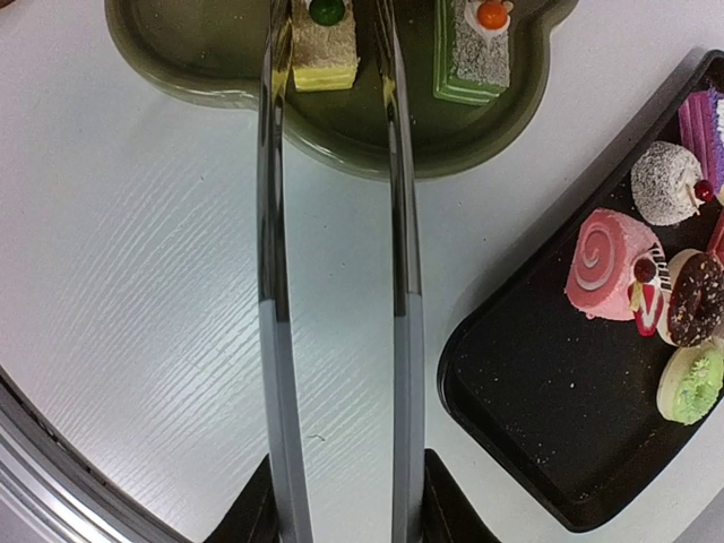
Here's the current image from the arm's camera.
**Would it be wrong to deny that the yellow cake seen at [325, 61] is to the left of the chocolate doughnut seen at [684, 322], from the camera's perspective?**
yes

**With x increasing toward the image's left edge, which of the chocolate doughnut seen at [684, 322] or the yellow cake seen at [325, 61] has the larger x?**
the yellow cake

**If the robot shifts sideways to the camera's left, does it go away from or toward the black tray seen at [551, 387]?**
away from

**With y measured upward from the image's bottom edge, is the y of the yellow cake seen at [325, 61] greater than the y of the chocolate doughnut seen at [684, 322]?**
yes

